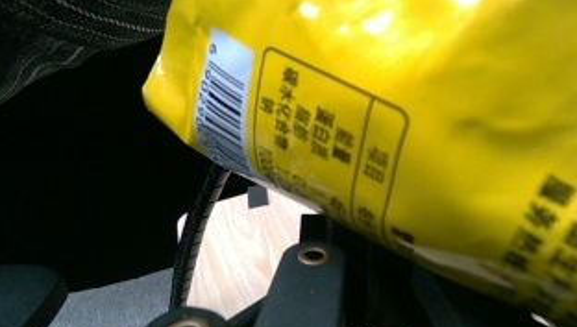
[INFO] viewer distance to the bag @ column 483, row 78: 4.7 cm
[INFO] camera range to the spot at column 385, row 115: 5.4 cm
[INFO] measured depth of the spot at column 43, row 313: 27.4 cm
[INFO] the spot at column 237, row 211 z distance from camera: 41.5 cm
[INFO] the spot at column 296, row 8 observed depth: 6.0 cm
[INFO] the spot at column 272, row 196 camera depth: 43.3 cm
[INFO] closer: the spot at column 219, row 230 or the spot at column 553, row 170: the spot at column 553, row 170
